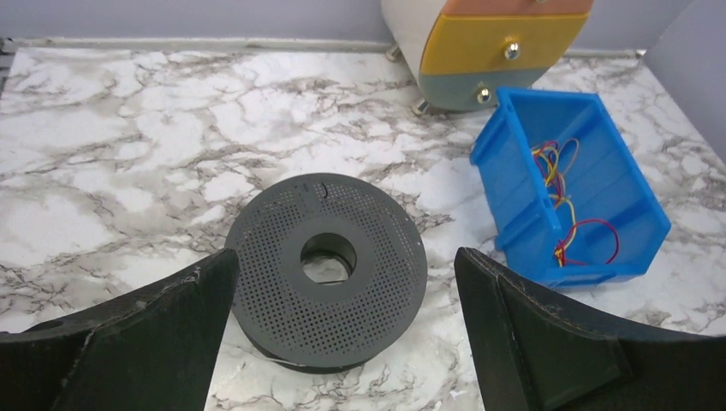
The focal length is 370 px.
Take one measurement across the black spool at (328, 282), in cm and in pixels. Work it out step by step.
True size ≈ 19.8 cm
Edges: (318, 174), (337, 371)
Apparent size = sqrt((337 - 318)^2 + (371 - 174)^2) = 198 px
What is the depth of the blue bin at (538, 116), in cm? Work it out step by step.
True size ≈ 26.7 cm
Edges: (500, 88), (609, 281)
Apparent size = sqrt((609 - 500)^2 + (281 - 88)^2) = 222 px
Depth = focal length * true size / apparent size = 370 * 26.7 / 222 = 44.5 cm
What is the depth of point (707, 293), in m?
0.51
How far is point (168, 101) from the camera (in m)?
0.50
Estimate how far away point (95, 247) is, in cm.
39.1
